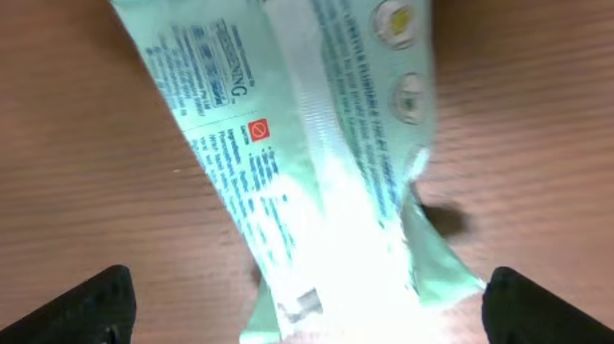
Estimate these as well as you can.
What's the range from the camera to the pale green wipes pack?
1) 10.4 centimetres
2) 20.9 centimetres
1
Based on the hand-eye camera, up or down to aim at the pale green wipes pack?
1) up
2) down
1
